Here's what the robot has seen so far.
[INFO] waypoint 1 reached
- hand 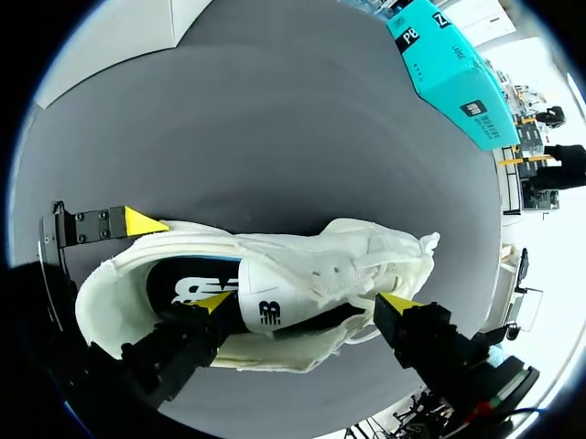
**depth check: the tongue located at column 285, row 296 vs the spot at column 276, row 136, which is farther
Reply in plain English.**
The spot at column 276, row 136, by depth.

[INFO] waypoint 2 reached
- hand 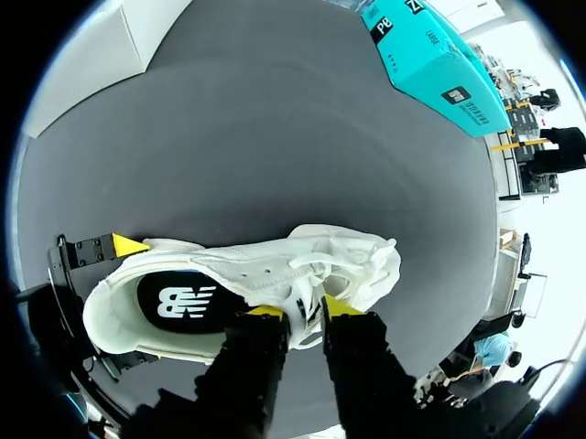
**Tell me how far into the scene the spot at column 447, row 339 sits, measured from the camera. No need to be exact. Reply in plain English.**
Somewhere near 35 centimetres.

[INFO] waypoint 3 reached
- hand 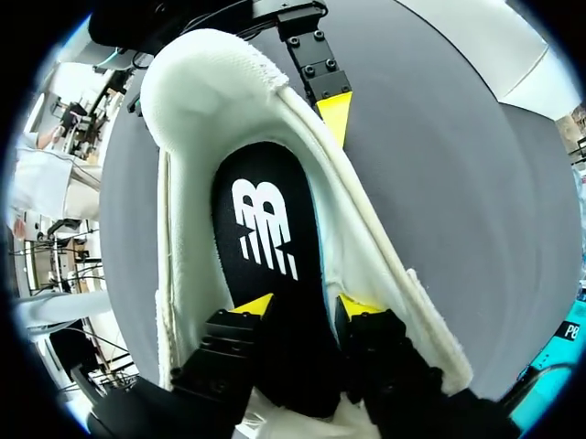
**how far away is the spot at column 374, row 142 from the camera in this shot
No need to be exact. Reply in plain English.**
I'd say 13 centimetres.

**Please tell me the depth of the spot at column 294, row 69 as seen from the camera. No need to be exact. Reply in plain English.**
That's 15 centimetres.

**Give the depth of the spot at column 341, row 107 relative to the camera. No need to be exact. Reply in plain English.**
Looks like 9 centimetres.

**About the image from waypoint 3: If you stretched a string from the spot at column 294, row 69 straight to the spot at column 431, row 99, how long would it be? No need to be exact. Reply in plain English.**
About 14 centimetres, straight-line.

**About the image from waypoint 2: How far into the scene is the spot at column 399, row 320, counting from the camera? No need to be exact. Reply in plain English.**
It's about 27 centimetres away.

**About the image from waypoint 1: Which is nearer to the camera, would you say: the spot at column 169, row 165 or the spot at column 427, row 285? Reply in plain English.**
the spot at column 169, row 165

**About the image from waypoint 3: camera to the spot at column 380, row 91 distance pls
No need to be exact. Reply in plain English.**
That's 13 centimetres.

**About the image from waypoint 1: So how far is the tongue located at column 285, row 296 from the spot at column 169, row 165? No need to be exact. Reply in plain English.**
Close to 15 centimetres.

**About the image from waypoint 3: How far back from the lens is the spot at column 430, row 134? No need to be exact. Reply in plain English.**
I'd estimate 12 centimetres.

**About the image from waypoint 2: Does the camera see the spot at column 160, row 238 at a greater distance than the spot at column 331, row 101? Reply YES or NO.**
NO

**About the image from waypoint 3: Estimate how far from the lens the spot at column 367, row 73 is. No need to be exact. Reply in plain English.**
Estimated at 13 centimetres.

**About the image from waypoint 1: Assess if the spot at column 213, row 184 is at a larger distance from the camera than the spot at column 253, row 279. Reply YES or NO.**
YES

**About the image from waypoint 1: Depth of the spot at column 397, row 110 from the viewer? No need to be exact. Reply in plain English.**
Close to 23 centimetres.

